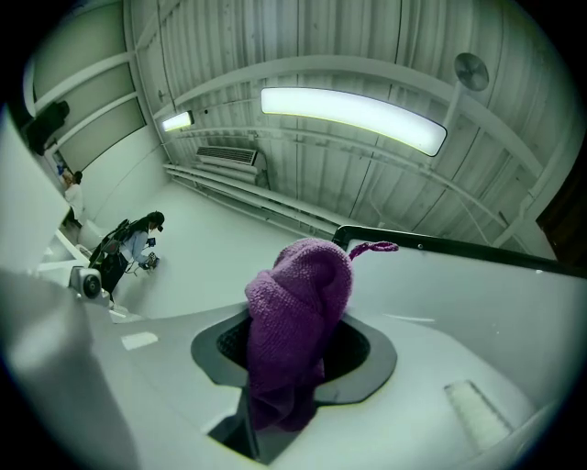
From the camera's viewpoint, is the spot at pixel [371, 218] closer in than the spot at pixel [191, 138]? Yes or no? Yes
Between the spot at pixel [292, 221] and the spot at pixel [213, 188], what's closest to the camera? Of the spot at pixel [292, 221] and the spot at pixel [213, 188], the one in front from the camera's view is the spot at pixel [292, 221].
Find the depth of the spot at pixel [344, 197]. The range from the camera to the spot at pixel [344, 197] is 4.8 ft.
Work out how far the spot at pixel [340, 148] is from the spot at pixel [213, 188]. The distance of the spot at pixel [340, 148] from the spot at pixel [213, 188] is about 7.3 ft.
Judge whether the spot at pixel [257, 118] lies more than 9 ft away from the camera. Yes or no? No
